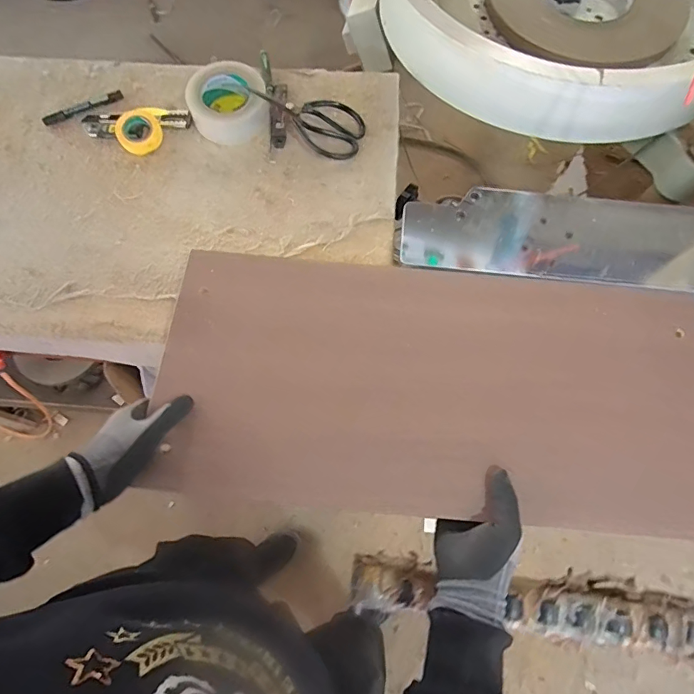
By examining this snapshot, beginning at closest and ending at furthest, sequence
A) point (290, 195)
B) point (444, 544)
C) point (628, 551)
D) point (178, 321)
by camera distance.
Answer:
point (444, 544), point (178, 321), point (290, 195), point (628, 551)

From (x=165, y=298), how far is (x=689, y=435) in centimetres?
69.7

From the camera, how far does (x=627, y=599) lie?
1.690ft

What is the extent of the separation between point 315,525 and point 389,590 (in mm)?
974

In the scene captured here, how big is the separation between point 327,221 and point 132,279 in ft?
0.950

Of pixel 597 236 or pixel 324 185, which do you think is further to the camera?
pixel 597 236

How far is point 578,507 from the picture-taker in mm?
580

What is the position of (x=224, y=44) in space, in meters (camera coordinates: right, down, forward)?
(-0.563, -1.392, 2.081)

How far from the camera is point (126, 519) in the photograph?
4.510ft

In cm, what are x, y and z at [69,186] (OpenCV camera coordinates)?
(-42.4, -24.5, 69.1)

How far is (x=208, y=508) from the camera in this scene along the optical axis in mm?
1464

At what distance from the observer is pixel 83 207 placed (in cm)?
67.8

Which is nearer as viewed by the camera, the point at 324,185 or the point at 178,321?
the point at 178,321

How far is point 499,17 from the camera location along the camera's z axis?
764 millimetres

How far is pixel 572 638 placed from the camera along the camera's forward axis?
1.655 feet

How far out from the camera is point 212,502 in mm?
1471

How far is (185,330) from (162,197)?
0.798ft

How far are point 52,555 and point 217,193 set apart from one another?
117.2cm

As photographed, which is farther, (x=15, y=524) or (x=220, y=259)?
(x=220, y=259)

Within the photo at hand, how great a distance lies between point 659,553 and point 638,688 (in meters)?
0.374

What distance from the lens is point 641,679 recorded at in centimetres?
129.2

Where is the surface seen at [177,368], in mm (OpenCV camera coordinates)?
(-207, 26, 554)

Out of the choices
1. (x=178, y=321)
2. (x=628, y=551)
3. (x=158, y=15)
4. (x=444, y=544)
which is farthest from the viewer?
(x=158, y=15)
